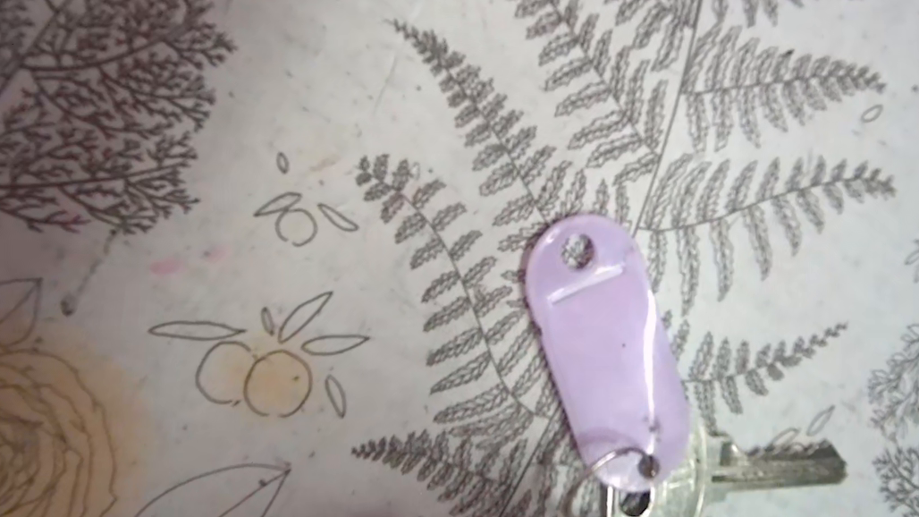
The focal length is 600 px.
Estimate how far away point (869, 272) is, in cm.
12.4
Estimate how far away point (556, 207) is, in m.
0.108
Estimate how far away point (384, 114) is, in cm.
10.0
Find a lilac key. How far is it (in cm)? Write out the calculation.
Position in the image: (594, 306)
Edge pixels: (552, 371), (665, 336)
Size in pixels = sqrt((665 - 552)**2 + (371 - 336)**2) = 118 px
Physical size ~ 2.2 cm
Depth = focal length * physical size / size in pixels = 600 * 2.2 / 118 = 11.2 cm
